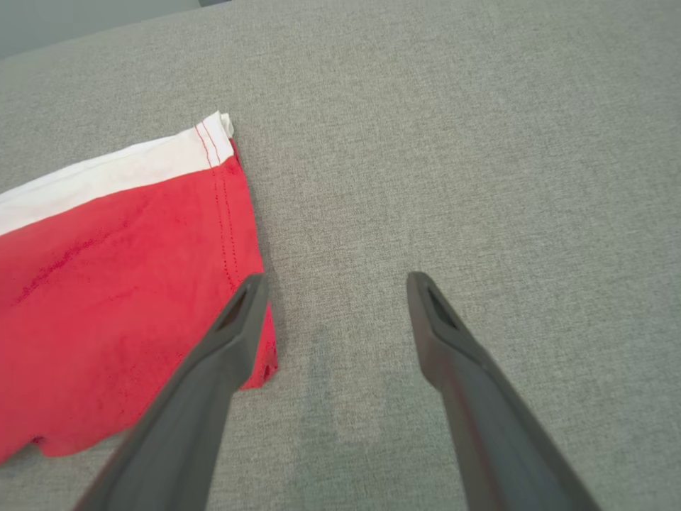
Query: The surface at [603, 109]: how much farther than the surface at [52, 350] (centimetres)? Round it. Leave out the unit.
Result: 6
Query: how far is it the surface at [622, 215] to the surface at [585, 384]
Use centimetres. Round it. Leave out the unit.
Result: 10
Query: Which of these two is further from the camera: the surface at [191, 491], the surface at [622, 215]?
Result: surface at [622, 215]
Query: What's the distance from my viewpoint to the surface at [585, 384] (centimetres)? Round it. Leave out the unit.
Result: 17
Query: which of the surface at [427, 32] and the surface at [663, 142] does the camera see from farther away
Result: surface at [427, 32]
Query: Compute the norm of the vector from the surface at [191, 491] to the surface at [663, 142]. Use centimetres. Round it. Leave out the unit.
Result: 29
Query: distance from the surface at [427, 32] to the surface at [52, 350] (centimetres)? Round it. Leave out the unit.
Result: 30
